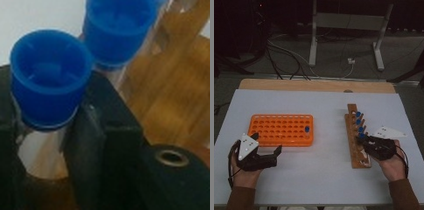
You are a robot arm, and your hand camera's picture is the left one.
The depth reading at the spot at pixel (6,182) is 7.8 centimetres.
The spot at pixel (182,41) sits 15.2 centimetres from the camera.
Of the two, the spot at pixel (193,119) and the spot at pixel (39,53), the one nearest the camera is the spot at pixel (39,53).
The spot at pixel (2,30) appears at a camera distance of 25.7 centimetres.
